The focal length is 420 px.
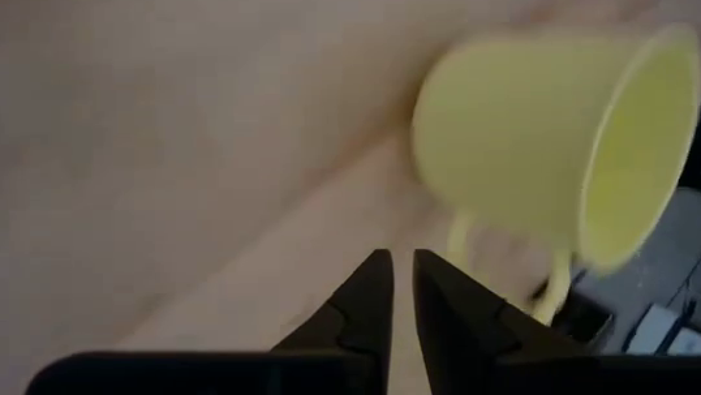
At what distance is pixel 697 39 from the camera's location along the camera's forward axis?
37.1cm

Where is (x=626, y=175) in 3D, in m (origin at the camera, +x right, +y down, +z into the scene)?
(0.130, -0.010, 0.193)

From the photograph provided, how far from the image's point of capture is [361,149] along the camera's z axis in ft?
0.62

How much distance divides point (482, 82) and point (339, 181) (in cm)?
7.3

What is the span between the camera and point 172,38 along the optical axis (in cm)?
13.5

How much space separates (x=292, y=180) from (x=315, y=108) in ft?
0.10

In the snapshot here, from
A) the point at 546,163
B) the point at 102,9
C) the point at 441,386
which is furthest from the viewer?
the point at 546,163

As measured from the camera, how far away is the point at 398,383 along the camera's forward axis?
260 mm

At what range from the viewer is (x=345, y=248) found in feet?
0.66

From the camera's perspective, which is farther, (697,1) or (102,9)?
(697,1)

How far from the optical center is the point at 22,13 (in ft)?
0.37

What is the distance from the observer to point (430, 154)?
18.9cm

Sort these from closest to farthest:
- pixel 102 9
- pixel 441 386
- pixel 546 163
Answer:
pixel 441 386
pixel 102 9
pixel 546 163

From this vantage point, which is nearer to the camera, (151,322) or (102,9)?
(102,9)

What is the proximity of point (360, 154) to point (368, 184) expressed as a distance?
0.053 feet

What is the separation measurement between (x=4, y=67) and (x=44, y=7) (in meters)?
0.02

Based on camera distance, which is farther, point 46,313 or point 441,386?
point 46,313

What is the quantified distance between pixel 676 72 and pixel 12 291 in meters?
0.25

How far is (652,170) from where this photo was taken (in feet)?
0.62

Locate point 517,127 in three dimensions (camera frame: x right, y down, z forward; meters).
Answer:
(0.061, -0.026, 0.152)

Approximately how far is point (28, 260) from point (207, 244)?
0.177 ft

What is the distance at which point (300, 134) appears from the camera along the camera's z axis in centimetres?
17.1

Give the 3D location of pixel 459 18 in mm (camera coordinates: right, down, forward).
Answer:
(52, -86, 200)
